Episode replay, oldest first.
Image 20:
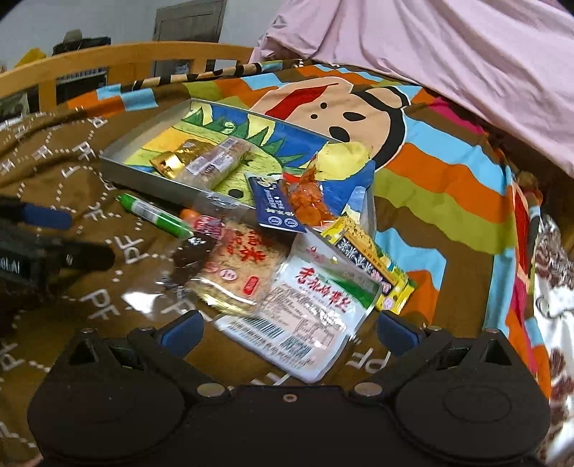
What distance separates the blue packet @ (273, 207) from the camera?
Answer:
Looks like 0.265 m.
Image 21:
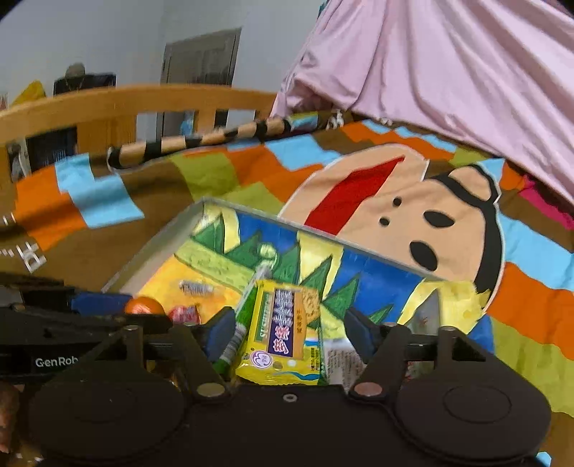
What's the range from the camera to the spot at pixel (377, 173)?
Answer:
Its depth is about 0.380 m.
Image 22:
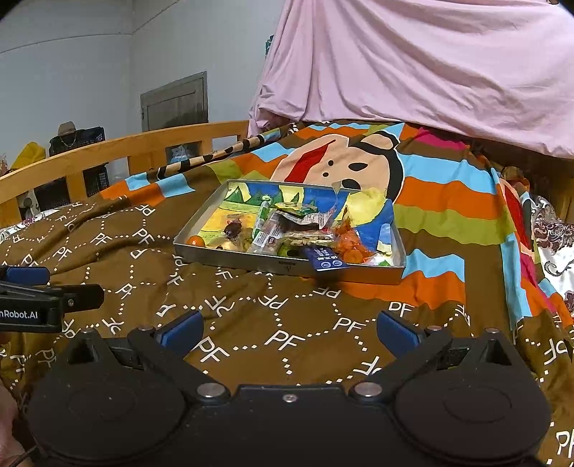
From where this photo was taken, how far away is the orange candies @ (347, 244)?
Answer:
The depth is 0.397 m.
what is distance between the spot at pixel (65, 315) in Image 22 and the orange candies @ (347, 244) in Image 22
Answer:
Somewhere around 0.417 m.
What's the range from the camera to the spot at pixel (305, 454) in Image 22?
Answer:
The spot at pixel (305, 454) in Image 22 sits about 0.037 m away.
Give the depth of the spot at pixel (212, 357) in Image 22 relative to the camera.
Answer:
About 0.248 m.
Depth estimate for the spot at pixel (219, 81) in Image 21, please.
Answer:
Depth: 1.259 m.
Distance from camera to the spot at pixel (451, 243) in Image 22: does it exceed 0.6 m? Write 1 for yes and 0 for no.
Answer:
0
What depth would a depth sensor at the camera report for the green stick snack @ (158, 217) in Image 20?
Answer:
0.268 m or so.
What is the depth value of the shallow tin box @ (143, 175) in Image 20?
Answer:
0.273 m, roughly.
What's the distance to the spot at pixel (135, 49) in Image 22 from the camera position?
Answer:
I'd estimate 1.669 m.
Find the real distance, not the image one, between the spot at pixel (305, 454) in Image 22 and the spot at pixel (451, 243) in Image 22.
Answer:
0.486 m
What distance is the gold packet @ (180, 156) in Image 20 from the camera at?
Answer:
Roughly 0.337 m.
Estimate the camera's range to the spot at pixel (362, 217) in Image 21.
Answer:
I'd estimate 0.344 m.
